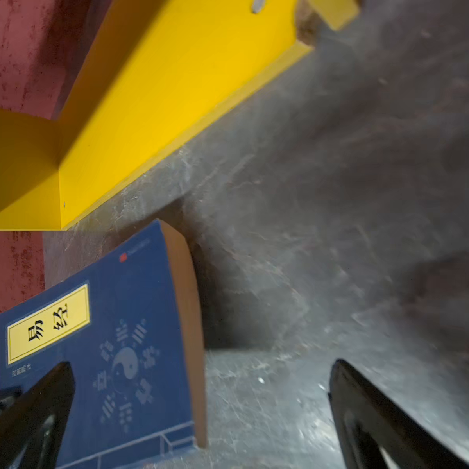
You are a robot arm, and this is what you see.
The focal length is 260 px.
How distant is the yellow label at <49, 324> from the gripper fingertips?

~17.0 centimeters

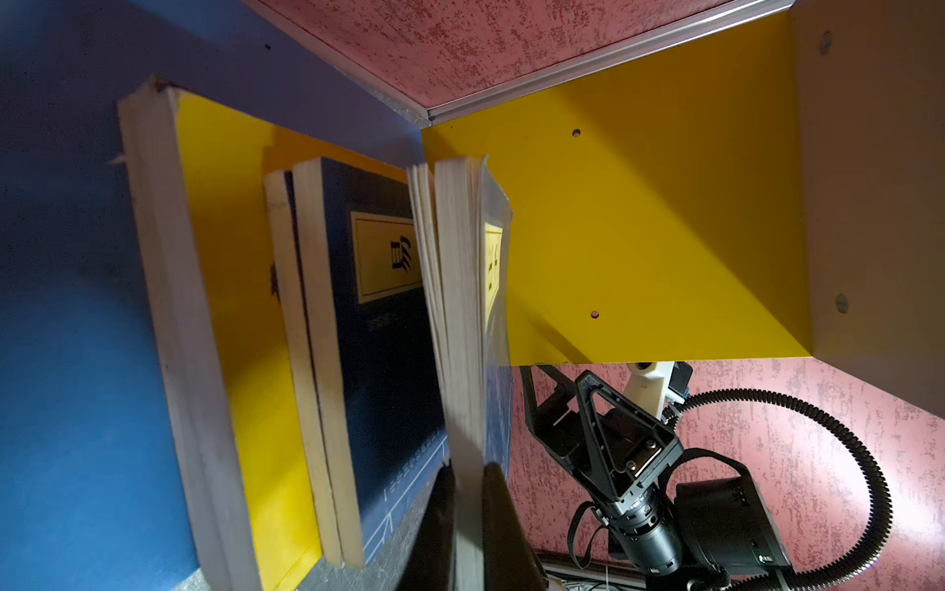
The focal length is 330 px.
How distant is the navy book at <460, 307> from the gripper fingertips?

~4.9 centimeters

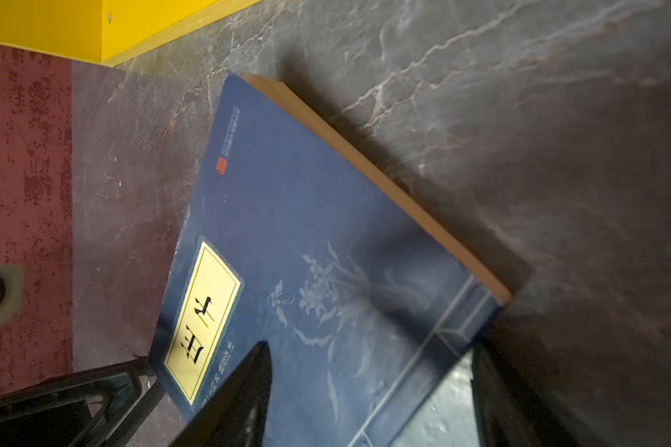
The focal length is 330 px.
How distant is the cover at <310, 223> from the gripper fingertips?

~4.8 centimeters

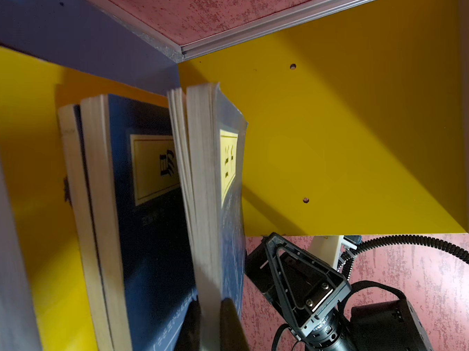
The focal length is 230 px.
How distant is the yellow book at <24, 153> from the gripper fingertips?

~8.9 centimeters

